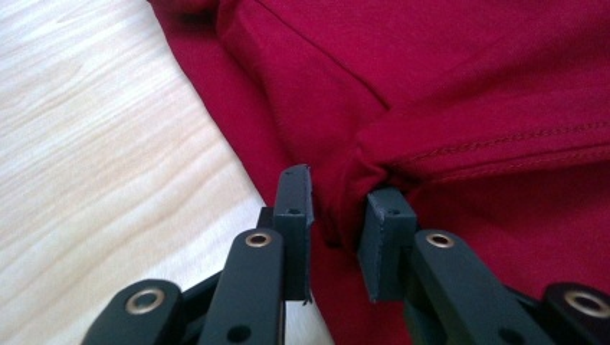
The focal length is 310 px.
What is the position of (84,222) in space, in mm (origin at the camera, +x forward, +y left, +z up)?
(134, 96, -21)

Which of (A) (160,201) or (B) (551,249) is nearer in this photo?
(B) (551,249)

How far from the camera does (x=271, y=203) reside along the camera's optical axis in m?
0.111

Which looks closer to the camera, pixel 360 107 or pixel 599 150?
pixel 599 150

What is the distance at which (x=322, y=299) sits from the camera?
0.087 m

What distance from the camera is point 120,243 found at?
0.126 m

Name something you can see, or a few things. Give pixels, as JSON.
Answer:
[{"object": "cloth", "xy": [445, 108]}]

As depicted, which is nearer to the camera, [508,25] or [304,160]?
[304,160]

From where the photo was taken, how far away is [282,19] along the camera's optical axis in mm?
173

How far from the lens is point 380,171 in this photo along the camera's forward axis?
0.295ft

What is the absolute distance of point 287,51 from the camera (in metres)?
0.158

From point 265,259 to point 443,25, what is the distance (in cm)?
15.1

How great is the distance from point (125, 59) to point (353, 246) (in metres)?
0.175

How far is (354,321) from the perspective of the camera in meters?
0.084

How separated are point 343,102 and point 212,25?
0.108m

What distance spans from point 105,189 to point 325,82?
11.1cm

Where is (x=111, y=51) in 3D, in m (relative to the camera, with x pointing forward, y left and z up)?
(0.190, 0.119, 0.075)

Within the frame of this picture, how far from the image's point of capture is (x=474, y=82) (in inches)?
4.70
